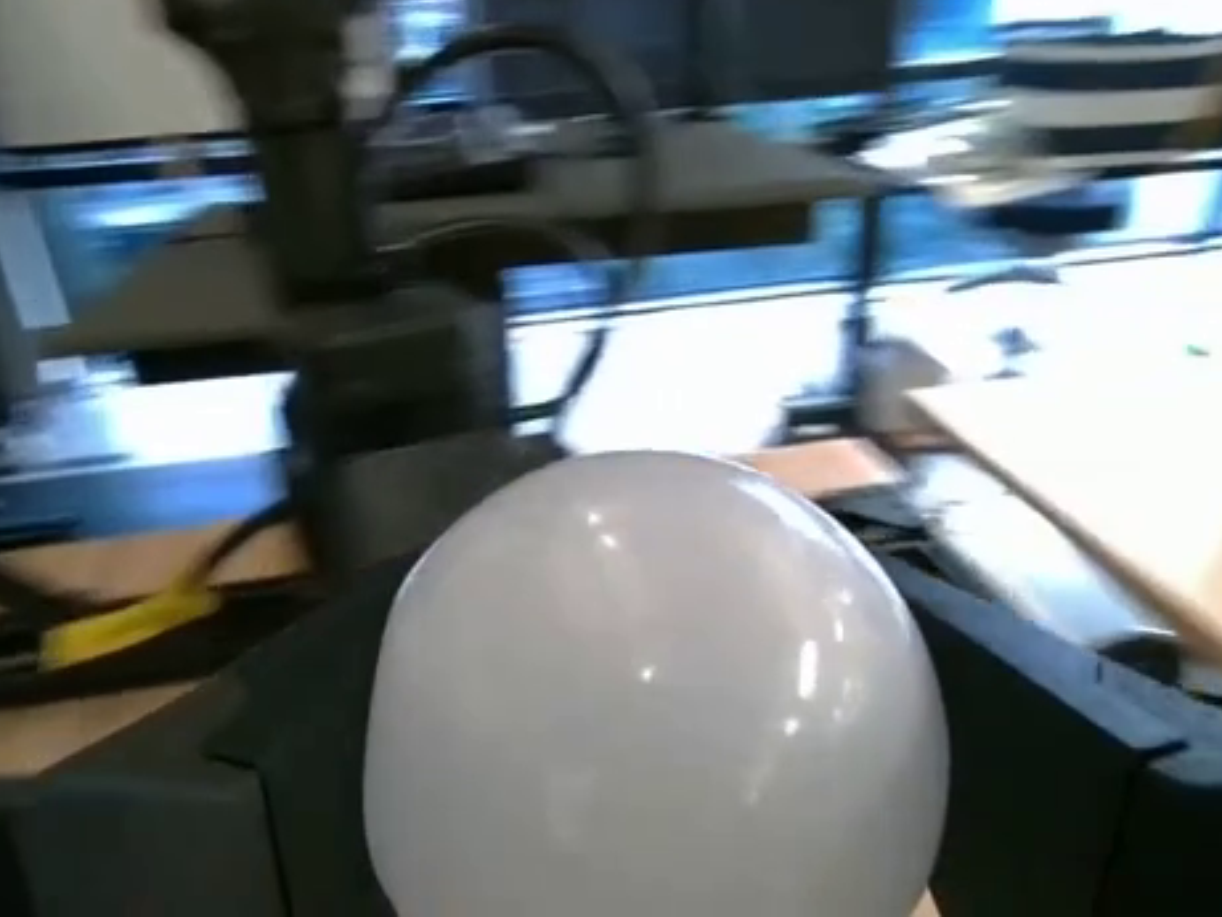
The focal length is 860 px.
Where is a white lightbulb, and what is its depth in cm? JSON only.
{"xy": [661, 727], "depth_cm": 7.3}
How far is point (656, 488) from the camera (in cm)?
8.7
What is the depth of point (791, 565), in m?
0.081
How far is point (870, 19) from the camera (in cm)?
286.0
